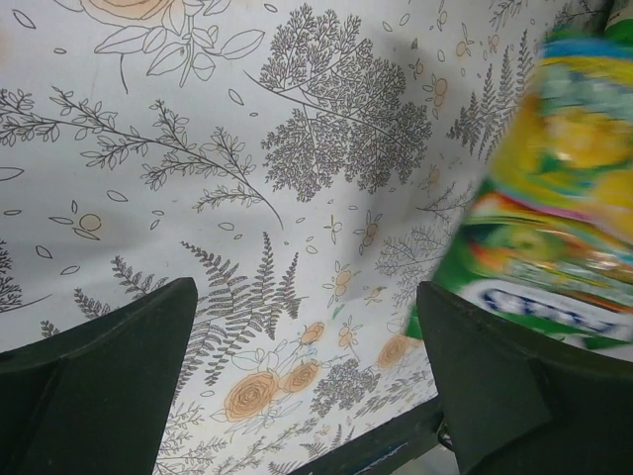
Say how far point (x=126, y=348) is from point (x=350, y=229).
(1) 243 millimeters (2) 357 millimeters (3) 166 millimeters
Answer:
3
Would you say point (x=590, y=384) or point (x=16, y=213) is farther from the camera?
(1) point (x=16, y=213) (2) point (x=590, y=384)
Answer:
1
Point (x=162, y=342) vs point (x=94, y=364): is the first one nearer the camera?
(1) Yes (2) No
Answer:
2
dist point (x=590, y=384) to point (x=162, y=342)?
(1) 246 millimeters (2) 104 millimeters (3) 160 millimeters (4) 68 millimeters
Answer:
2
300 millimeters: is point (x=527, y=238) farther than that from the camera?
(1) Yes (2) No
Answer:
2
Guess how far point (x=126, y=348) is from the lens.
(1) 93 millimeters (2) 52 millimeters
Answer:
1
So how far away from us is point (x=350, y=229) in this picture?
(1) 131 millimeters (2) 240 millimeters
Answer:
2
